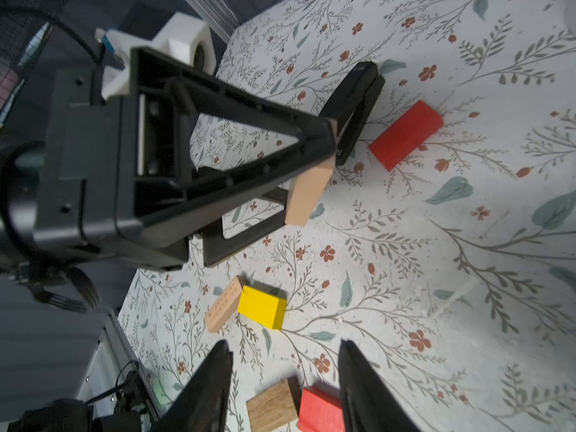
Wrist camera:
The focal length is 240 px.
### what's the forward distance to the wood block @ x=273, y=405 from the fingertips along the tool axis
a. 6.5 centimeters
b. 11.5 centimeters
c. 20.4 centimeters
a.

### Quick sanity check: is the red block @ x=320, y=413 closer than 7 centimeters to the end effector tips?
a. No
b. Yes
a.

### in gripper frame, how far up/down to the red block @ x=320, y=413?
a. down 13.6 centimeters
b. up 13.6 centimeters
a.

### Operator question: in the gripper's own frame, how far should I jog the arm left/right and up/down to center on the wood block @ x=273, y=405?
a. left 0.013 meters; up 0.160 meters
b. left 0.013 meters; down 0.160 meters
b.

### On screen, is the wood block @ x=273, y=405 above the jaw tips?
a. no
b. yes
a.

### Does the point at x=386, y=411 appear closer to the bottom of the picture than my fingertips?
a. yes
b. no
a.

